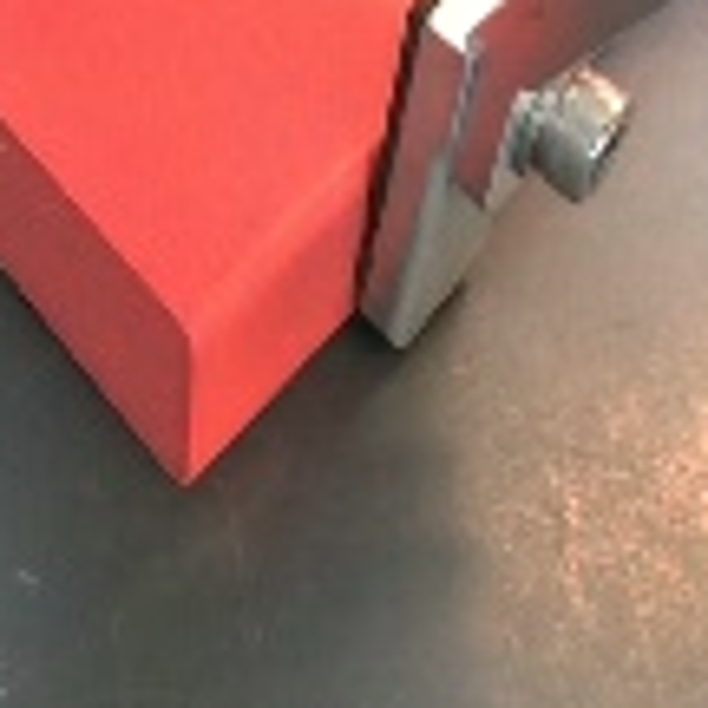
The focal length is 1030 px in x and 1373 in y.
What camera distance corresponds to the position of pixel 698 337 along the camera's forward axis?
0.148m

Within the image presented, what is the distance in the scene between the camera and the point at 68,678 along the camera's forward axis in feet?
0.364

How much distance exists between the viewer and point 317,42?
0.131 m

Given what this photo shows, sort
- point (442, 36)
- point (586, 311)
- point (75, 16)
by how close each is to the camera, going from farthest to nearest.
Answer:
1. point (586, 311)
2. point (75, 16)
3. point (442, 36)

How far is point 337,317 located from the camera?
0.446 ft

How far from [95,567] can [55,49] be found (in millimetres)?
48

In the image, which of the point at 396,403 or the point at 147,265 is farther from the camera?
the point at 396,403

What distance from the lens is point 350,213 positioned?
125 mm

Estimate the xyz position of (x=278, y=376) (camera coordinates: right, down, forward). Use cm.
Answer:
(-1.0, 0.2, 12.9)

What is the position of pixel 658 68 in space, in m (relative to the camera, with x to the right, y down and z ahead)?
(0.048, -0.035, 0.175)

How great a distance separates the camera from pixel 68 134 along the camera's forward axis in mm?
117

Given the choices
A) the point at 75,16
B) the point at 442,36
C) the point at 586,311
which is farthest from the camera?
the point at 586,311

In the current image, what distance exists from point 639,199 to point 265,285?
6.8 cm

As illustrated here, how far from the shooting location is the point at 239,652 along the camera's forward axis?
0.380 feet

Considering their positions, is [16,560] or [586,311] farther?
[586,311]

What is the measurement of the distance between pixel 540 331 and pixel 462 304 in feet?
0.035

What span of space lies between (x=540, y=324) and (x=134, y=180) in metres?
0.059

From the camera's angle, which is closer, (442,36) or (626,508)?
(442,36)

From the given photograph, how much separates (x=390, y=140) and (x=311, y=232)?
13mm

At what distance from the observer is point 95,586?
0.383 ft

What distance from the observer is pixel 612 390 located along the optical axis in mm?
142

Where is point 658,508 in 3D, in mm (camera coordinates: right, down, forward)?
(36, 14, 134)
